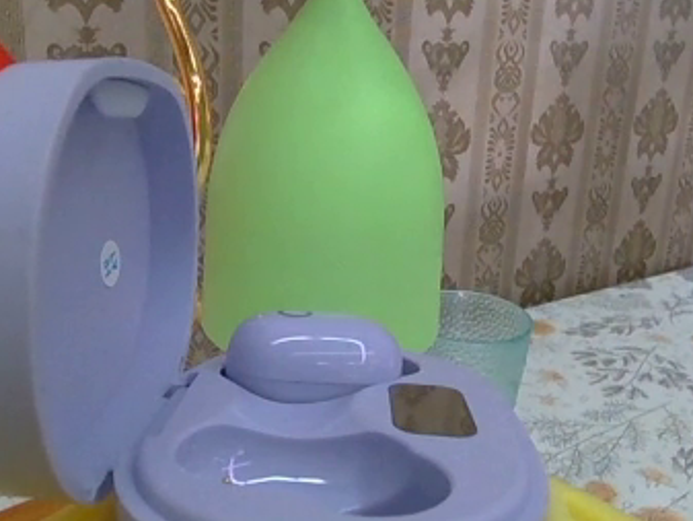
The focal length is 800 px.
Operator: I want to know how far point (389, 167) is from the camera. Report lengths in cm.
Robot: roughly 23.9 cm
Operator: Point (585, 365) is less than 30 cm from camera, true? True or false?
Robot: false
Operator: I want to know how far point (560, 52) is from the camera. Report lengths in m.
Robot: roughly 0.703 m
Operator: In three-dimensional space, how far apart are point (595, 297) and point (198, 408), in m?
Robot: roughly 0.754 m
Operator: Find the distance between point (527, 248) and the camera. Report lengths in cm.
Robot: roughly 75.8 cm
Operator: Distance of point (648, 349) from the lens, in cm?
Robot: roughly 68.3 cm
